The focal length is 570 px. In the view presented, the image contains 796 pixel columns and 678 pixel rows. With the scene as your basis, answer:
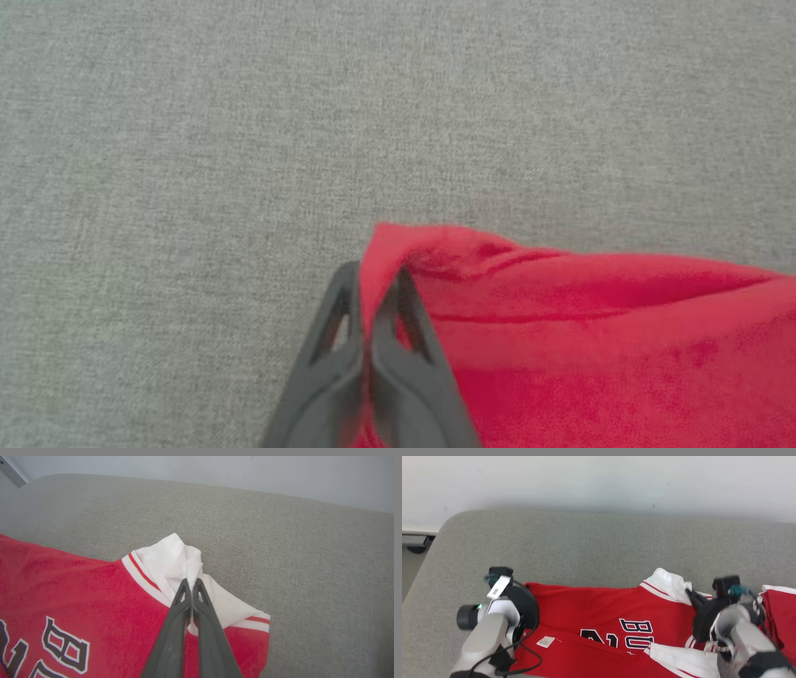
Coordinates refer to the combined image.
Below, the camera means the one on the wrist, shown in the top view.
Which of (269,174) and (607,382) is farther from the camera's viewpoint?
(269,174)

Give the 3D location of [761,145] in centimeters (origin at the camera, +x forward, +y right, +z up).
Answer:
(18.7, 11.6, 2.5)

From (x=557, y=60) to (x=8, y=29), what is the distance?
0.626 feet

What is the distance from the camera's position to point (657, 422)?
0.471ft

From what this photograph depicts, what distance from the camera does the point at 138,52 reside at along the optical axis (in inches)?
7.24

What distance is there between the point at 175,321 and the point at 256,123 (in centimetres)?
6.6

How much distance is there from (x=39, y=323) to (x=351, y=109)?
4.28 inches

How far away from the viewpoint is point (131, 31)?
0.19 meters

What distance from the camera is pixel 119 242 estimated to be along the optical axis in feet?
0.51

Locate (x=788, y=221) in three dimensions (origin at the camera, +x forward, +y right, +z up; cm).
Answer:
(17.5, 11.7, 0.1)

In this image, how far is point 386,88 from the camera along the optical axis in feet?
0.60

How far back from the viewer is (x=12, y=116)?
6.69 inches

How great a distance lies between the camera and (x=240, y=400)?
140mm

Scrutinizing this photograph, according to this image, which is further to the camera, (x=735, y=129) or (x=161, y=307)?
(x=735, y=129)

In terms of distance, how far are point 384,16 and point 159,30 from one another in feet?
0.26

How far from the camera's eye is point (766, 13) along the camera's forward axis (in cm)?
21.9

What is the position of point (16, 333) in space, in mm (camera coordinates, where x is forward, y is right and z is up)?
(142, -102, -29)

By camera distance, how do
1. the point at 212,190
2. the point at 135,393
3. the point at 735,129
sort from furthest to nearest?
the point at 735,129 → the point at 212,190 → the point at 135,393

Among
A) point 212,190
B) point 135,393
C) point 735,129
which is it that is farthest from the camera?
point 735,129

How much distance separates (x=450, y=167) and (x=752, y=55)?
123 millimetres

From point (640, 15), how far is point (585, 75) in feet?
0.13

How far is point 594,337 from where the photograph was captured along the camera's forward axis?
149 mm

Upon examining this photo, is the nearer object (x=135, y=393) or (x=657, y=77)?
(x=135, y=393)
